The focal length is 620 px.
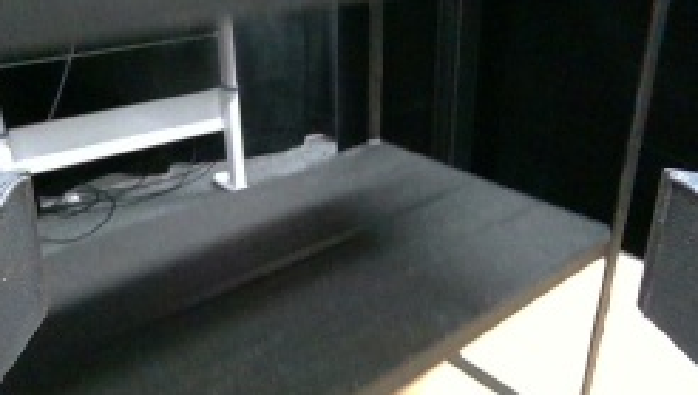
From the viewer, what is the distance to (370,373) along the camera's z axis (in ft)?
0.714

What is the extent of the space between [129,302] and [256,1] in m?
0.151

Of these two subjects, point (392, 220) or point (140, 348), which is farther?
point (392, 220)

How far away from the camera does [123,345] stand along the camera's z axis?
22.7cm

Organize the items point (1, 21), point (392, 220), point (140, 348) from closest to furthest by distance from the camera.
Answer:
point (1, 21)
point (140, 348)
point (392, 220)

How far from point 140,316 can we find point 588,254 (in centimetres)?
20.1

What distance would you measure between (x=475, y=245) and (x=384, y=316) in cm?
7.1

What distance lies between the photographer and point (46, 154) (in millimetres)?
1441

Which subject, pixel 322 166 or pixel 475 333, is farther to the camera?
pixel 322 166

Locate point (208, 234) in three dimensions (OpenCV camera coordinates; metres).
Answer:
(-0.070, 0.018, 0.301)

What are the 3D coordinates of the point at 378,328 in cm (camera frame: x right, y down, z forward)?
(1.0, 4.9, 24.0)

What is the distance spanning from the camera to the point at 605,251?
31.0cm

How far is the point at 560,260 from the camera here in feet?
0.940

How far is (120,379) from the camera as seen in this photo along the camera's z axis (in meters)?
0.211

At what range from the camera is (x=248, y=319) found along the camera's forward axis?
0.243 meters

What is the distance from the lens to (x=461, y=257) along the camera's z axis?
28.6 centimetres

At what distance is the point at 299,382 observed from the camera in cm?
21.3

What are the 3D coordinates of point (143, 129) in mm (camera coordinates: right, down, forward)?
(-541, -178, 1563)

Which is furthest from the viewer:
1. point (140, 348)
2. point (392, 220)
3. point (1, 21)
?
point (392, 220)

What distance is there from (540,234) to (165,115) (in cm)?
148.9

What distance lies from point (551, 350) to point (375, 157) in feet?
0.557

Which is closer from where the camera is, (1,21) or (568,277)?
(1,21)

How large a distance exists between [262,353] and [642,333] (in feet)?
1.008
